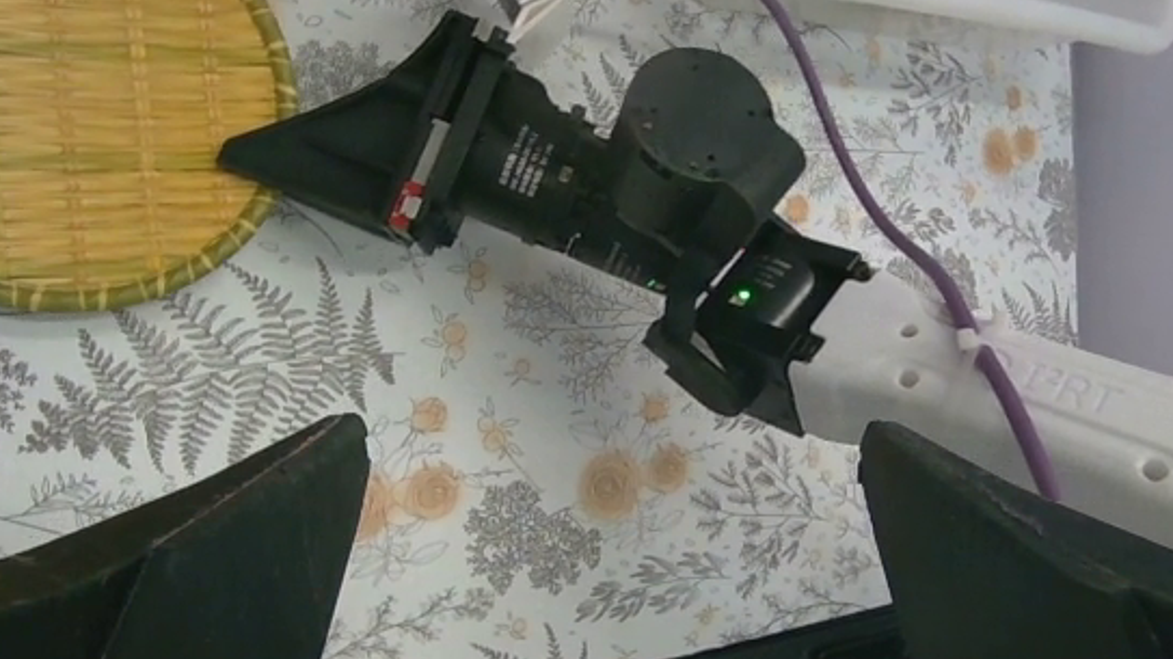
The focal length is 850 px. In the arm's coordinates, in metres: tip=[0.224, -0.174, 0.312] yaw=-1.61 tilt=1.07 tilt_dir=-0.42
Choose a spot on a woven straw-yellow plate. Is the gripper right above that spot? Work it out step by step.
Woven straw-yellow plate: at (111, 42)
Going straight down, the gripper lands at: (261, 411)
Offset right in the image ≈ -0.068 m
Offset up in the image ≈ 0.154 m
Image right, in the arm's axes = (cos(yaw), sin(yaw)) = (cos(-1.61), sin(-1.61)) = (-0.039, -0.999)
Image up, in the arm's axes = (-sin(yaw), cos(yaw)) = (0.999, -0.039)
Move = offset right × image right + offset up × image up = -0.068 × (-0.039, -0.999) + 0.154 × (0.999, -0.039) = (0.156, 0.062) m
New position = tip + move = (0.224, -0.174) + (0.156, 0.062) = (0.380, -0.112) m
Distance to move = √(0.156² + 0.062²) = 0.168 m
Lined up (within 0.02 m)? 0.168 ≥ 0.02, so no
